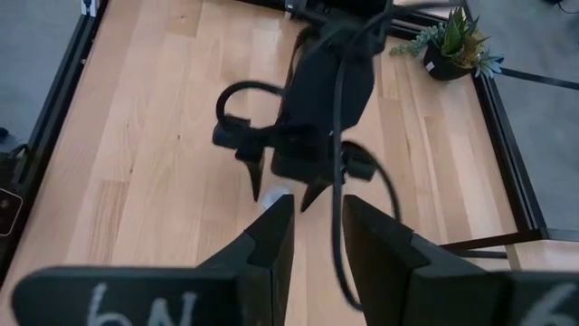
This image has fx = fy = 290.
**Question:** How far back from the lens is the surface at (241, 252), in millimeters? Leave out the unit.
**Answer:** 65

**Question:** How far back from the lens is the surface at (461, 62), in millimeters? Leave out the unit.
**Answer:** 542

**Question:** How far back from the lens is the surface at (177, 132), in millimeters? Leave out the unit.
**Answer:** 419

**Question:** How far back from the lens is the surface at (318, 241), in millimeters? Leave out the unit.
**Answer:** 408

**Question:** How far back from the lens is the surface at (183, 37), in millimeters? Leave out the unit.
**Answer:** 485

**Question:** How far back from the lens is the surface at (212, 15), in millimeters? Leave out the unit.
**Answer:** 519

**Question:** Can you tell how far the surface at (63, 151) is from the camera, in millimeters? Leave out the unit.
**Answer:** 372

**Question:** What's the 3D distance the surface at (183, 37) to the surface at (63, 151), in millimeters? Leave out the unit.
**Answer:** 251

